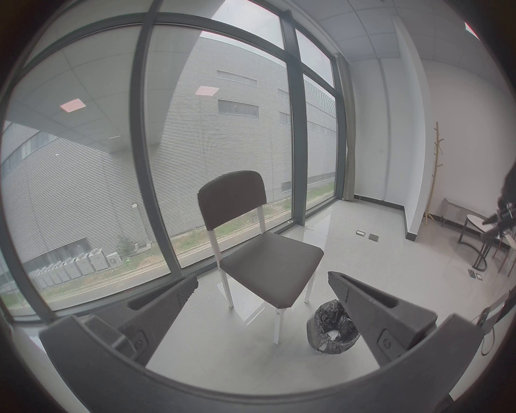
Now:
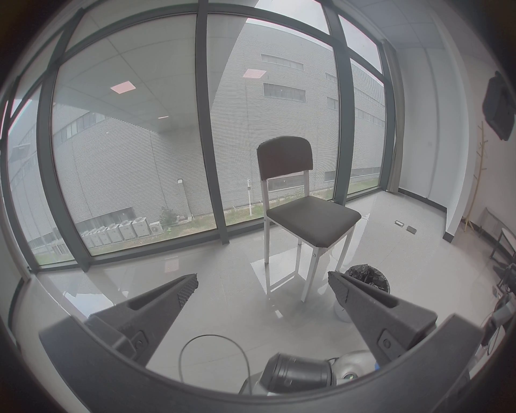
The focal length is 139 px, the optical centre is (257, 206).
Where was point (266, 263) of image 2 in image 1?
[230, 308]
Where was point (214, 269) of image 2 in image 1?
[176, 321]
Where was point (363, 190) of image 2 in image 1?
[320, 203]
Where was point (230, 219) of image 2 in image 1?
[185, 259]
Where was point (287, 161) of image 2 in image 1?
[236, 202]
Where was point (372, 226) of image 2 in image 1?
[334, 241]
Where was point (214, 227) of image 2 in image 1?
[169, 270]
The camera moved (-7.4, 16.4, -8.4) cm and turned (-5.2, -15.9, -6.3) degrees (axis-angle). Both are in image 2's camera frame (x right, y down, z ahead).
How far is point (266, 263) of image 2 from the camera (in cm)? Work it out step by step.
Same point in image 1: (230, 308)
Lens distortion: too large to triangulate
Estimated depth ≈ 93.8 cm
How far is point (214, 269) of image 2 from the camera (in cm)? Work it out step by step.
Same point in image 1: (176, 321)
Lens distortion: too large to triangulate
Estimated depth ≈ 90.3 cm
